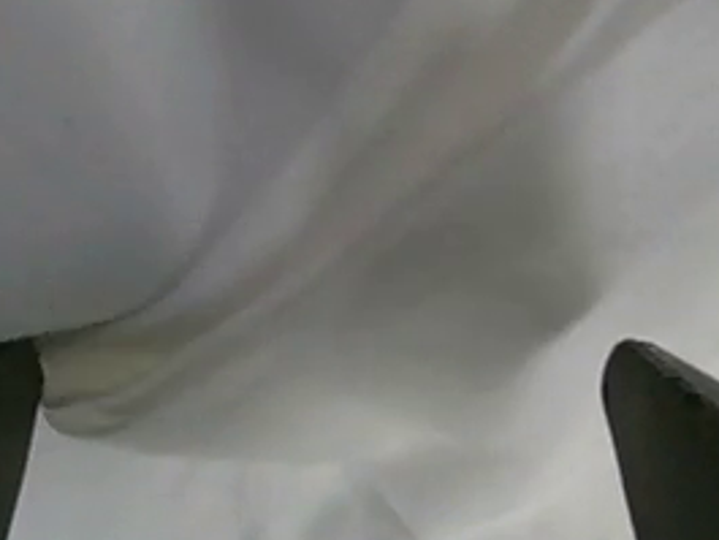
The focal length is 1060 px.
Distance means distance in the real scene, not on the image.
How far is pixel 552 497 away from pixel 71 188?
14.0 cm

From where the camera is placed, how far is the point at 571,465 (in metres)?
0.22

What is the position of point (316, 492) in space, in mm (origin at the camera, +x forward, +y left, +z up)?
(220, 9, -46)

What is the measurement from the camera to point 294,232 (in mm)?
141

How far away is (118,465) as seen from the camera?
0.670 ft

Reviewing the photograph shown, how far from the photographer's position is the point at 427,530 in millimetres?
228

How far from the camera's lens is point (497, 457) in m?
0.21

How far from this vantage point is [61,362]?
14.6 centimetres

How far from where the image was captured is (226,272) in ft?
0.46

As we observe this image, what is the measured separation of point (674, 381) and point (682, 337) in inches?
2.84

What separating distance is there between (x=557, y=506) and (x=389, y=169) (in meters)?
0.12

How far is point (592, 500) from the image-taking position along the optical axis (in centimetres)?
23.5

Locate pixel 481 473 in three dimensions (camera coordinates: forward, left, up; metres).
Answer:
(0.214, -0.024, -0.041)

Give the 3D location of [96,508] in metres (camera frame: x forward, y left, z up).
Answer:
(0.205, 0.051, -0.046)

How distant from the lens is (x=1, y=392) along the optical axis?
0.13m
